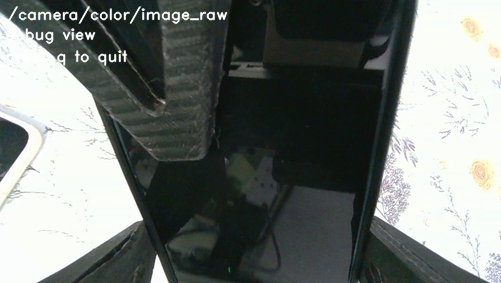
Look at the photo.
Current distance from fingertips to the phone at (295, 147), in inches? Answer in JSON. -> {"answer_in": 1.8}
